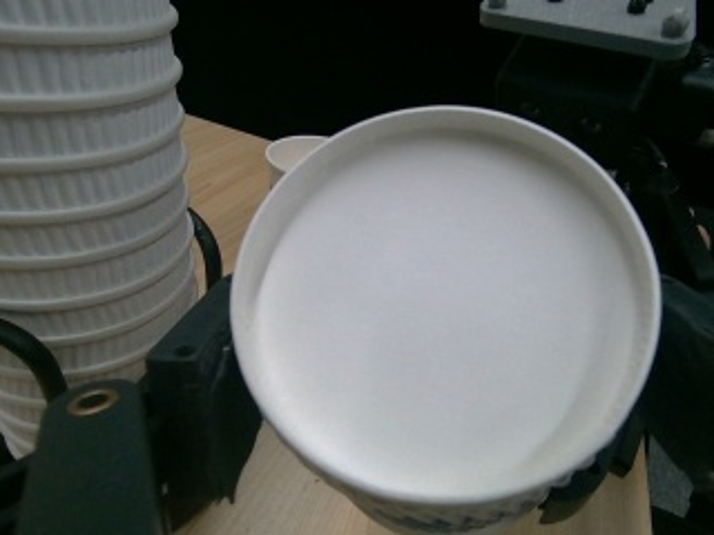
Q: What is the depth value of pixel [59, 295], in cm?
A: roughly 14.7 cm
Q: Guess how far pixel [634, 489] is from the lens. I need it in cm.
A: roughly 26.6 cm
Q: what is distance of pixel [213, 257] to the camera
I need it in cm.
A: roughly 20.0 cm
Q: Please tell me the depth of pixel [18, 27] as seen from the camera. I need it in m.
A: roughly 0.114 m
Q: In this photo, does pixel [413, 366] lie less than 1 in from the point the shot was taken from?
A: no
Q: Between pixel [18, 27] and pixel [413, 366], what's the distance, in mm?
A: roughly 116 mm
